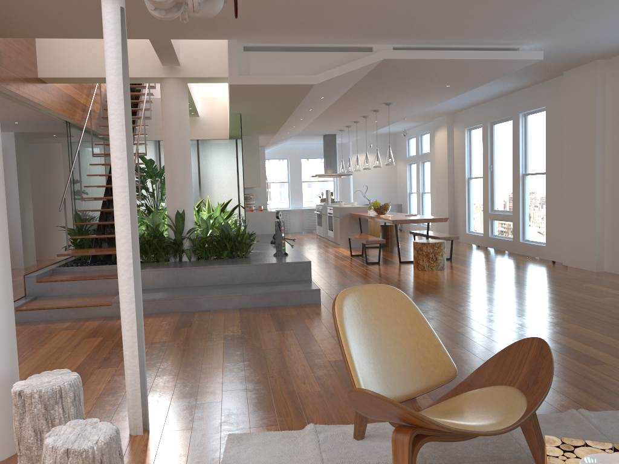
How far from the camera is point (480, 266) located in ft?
25.4

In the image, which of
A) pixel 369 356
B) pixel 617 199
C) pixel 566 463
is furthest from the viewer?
pixel 617 199

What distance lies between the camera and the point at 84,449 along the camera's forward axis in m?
1.81

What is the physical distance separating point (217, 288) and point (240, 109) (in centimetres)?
253

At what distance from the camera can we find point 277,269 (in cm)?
610

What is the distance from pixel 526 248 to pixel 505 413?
7.52m

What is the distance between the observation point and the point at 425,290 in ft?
20.0

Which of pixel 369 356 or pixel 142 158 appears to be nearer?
pixel 369 356

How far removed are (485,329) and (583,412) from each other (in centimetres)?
168

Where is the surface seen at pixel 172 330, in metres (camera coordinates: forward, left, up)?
(4.68, 1.19, -0.86)

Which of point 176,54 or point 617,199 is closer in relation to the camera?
point 176,54

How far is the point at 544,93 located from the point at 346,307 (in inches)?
284

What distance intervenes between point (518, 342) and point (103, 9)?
2376 mm

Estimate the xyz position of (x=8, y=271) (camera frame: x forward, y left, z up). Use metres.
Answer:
(2.47, 1.39, -0.18)

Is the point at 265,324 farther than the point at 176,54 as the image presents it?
No

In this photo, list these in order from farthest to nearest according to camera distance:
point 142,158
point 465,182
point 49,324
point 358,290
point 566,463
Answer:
1. point 465,182
2. point 142,158
3. point 49,324
4. point 358,290
5. point 566,463

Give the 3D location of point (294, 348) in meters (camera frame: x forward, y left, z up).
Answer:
(4.01, 0.11, -0.87)

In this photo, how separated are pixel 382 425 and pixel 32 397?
5.17ft

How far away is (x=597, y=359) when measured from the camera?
353 centimetres

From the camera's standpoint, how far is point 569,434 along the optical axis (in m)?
2.48

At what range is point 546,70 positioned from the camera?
7.30m

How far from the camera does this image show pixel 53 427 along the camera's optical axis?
2.15 metres

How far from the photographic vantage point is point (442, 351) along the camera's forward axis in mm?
2349
